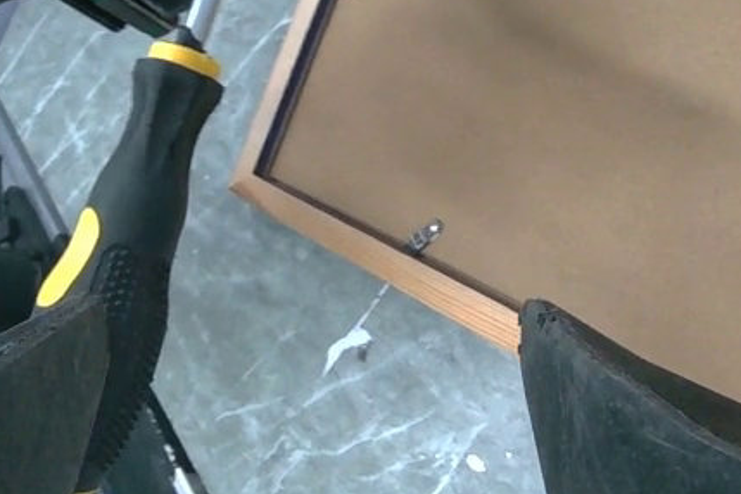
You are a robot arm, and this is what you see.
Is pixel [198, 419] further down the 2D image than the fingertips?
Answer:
Yes.
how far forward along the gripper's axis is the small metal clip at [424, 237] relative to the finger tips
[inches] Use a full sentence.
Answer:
Along where the gripper points, the separation between its tips and the small metal clip at [424, 237] is 4.7 in.
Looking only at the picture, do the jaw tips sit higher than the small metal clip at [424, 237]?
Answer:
No.
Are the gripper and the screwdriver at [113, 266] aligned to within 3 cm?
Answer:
No.
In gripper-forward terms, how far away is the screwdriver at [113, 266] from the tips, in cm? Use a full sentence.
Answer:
The screwdriver at [113, 266] lies ahead of the gripper tips, along the gripper axis, by 1.2 cm.
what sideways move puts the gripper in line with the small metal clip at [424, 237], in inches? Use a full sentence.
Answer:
The arm's lateral step to align the jaws with the small metal clip at [424, 237] is 1.7 in to the right.
